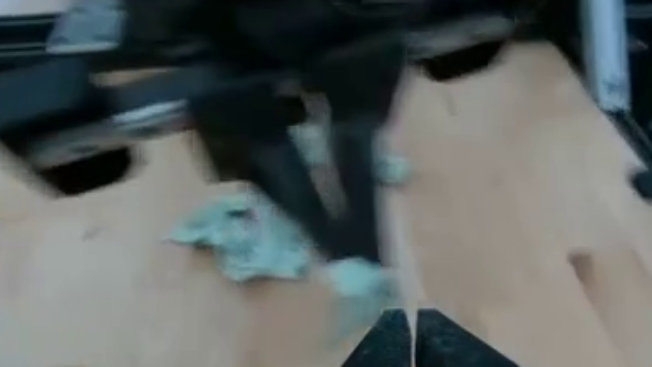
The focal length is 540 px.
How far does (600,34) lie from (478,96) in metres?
0.111

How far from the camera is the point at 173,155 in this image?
40.8 cm

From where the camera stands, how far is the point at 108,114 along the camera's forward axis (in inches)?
6.93

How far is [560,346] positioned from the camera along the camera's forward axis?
280 mm

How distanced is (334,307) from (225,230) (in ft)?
0.283

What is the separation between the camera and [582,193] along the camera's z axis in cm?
36.6

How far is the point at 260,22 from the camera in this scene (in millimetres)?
177

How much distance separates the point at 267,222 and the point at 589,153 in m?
0.244

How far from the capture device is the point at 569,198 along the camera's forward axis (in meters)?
0.363

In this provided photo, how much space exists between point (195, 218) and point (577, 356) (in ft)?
0.793

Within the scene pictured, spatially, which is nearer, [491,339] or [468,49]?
[468,49]

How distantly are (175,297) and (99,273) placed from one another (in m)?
0.052

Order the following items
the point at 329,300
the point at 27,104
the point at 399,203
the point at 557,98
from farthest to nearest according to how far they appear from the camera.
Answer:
the point at 557,98
the point at 399,203
the point at 329,300
the point at 27,104

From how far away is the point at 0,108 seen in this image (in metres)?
0.156

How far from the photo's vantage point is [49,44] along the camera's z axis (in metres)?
0.492

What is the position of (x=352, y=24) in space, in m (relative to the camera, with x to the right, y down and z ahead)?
(0.009, -0.052, 0.184)

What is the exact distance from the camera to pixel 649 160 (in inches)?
15.40

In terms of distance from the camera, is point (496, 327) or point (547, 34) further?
point (547, 34)

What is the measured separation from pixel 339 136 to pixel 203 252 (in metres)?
0.193

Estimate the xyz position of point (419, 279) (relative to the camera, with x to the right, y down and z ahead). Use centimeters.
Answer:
(5.6, 5.7, 31.7)

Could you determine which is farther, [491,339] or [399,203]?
[399,203]

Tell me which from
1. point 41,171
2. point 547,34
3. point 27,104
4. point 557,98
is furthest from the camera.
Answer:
point 547,34

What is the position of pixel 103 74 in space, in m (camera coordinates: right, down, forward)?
(-0.192, -0.093, 0.490)
